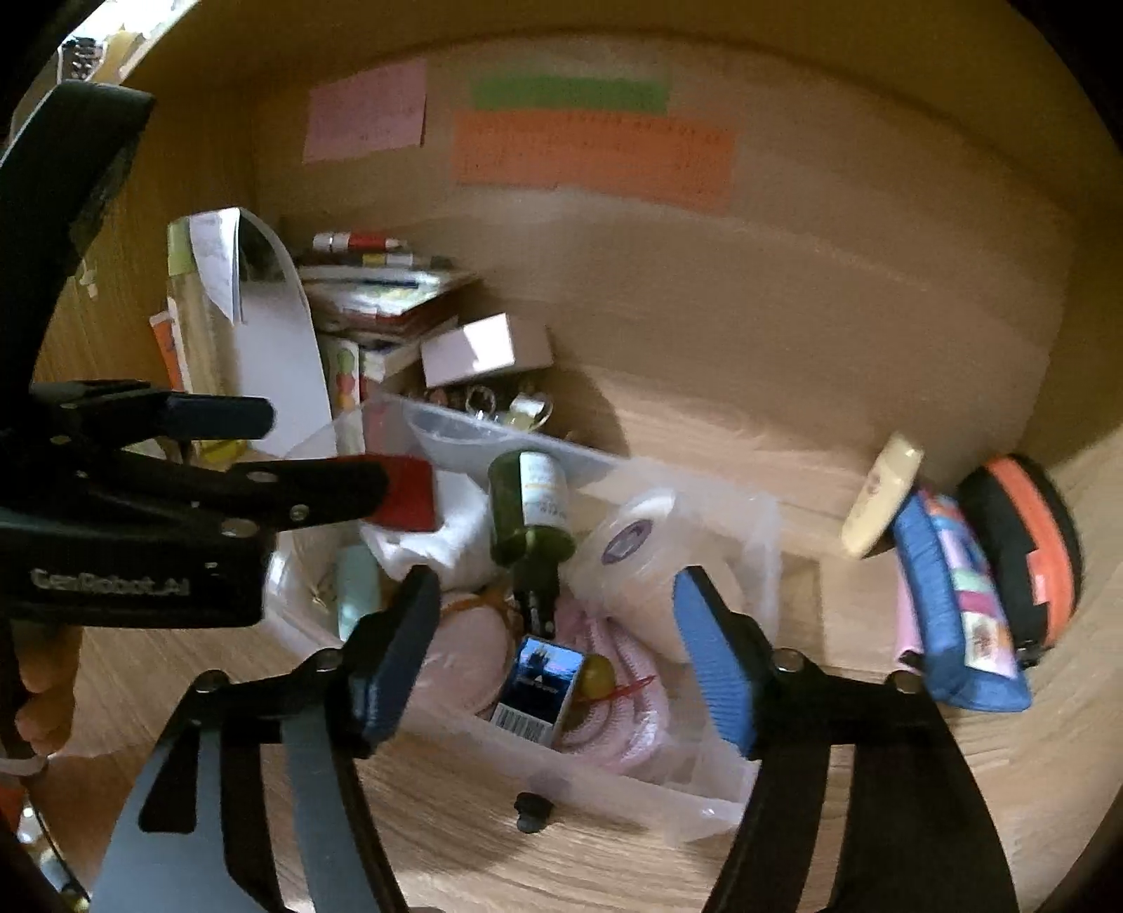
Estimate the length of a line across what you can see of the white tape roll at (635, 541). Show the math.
Physical size ≈ 5.5 cm
Opposite edges: (615, 619), (711, 532)
Apparent size = √((711 - 615)² + (619 - 532)²) = 130 px
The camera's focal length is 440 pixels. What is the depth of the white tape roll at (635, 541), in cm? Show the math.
Depth = focal length · physical size / apparent size = 440 · 5.5 / 130 = 18.6 cm
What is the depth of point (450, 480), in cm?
24.2
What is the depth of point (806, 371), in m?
0.273
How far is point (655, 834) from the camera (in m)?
0.134
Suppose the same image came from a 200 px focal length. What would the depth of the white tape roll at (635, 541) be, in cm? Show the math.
Depth = focal length · physical size / apparent size = 200 · 5.5 / 130 = 8.5 cm
